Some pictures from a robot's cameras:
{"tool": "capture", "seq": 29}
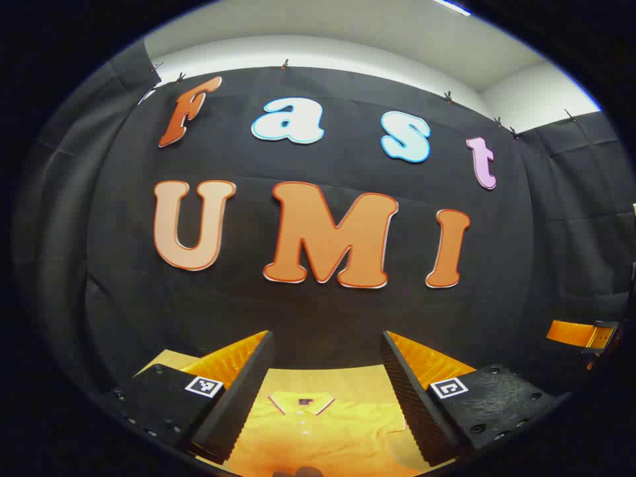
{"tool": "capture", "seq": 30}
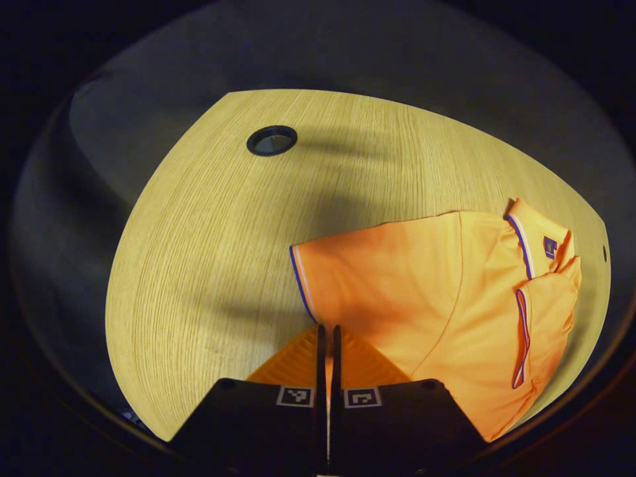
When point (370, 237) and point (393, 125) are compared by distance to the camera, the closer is point (370, 237).
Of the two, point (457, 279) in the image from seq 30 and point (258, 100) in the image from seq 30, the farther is point (258, 100) in the image from seq 30.
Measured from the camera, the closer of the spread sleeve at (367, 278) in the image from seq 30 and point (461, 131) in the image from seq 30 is the spread sleeve at (367, 278) in the image from seq 30.
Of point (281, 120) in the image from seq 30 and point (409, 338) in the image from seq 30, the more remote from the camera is point (281, 120) in the image from seq 30.
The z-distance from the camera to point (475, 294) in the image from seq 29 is 570 mm.
